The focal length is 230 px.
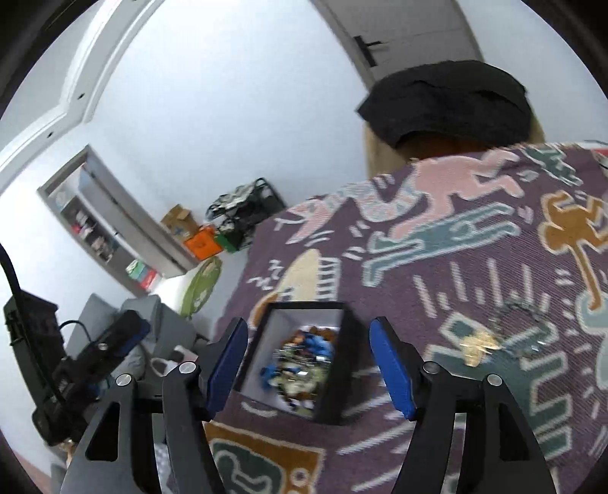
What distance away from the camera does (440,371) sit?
0.233 feet

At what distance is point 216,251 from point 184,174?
92.0 centimetres

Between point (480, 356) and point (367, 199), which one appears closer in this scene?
point (480, 356)

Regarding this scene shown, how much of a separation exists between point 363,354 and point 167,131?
7.186 ft

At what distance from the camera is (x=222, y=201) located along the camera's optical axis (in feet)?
5.99

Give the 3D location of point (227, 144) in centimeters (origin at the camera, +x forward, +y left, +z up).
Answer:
(161.0, 63.3, 92.0)

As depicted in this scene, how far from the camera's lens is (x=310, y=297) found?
324 millimetres

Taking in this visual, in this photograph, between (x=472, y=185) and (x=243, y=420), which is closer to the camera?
(x=243, y=420)

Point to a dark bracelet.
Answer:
(521,323)

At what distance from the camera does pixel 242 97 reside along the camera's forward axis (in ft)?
4.26

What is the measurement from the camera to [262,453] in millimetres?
192

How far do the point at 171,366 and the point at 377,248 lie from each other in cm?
140.0

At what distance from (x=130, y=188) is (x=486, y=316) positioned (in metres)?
2.94

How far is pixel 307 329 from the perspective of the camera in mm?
269

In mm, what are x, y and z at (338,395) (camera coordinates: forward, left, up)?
(188, -28, -122)

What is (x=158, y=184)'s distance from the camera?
2.00 meters

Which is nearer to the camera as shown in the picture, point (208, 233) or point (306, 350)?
point (306, 350)

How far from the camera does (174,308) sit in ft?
7.33
